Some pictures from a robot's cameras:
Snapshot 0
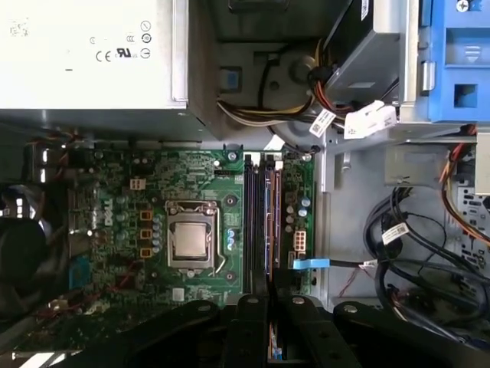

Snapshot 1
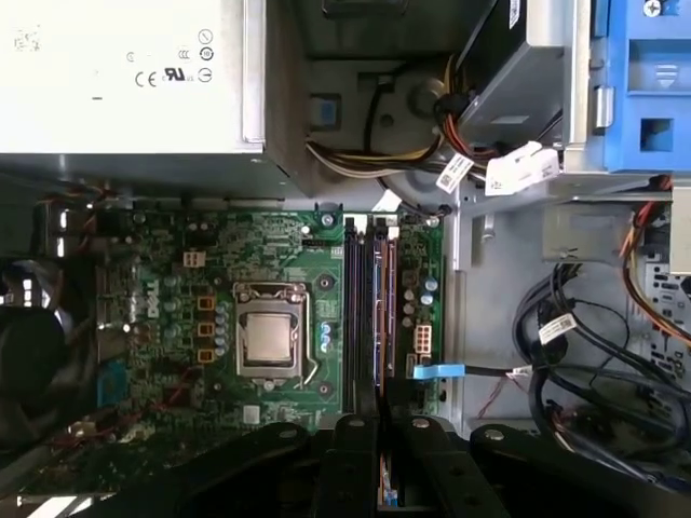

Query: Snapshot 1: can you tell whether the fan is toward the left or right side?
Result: left
